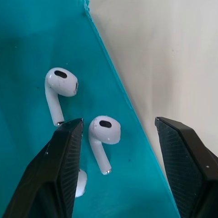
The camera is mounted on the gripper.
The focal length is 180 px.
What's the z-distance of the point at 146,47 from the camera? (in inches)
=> It's 6 inches away.
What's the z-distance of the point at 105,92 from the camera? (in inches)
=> It's 6 inches away.
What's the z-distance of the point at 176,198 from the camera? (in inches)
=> It's 3 inches away.
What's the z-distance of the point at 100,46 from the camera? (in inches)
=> It's 6 inches away.
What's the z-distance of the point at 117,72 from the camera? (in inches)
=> It's 6 inches away.
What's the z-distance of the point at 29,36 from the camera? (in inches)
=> It's 6 inches away.
